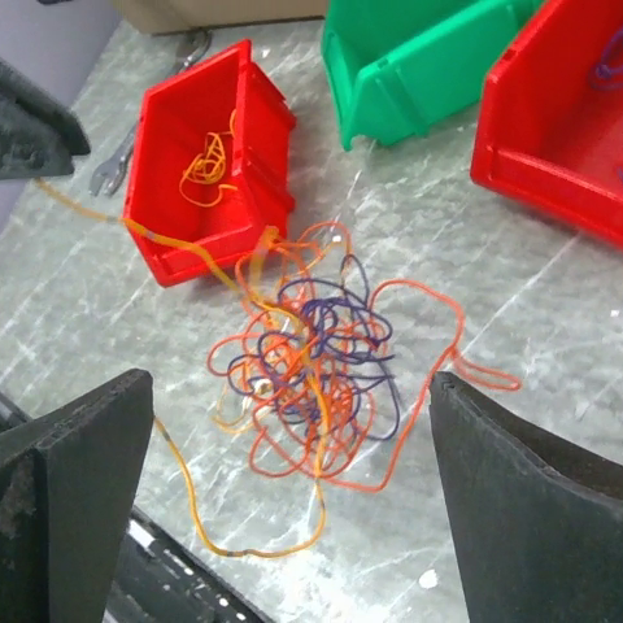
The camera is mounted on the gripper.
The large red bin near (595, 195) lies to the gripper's right.
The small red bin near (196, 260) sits thirteen inches from the gripper's fingertips.
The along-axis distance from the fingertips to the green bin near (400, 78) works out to eleven inches.
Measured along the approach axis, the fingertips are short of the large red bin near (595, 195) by six inches.
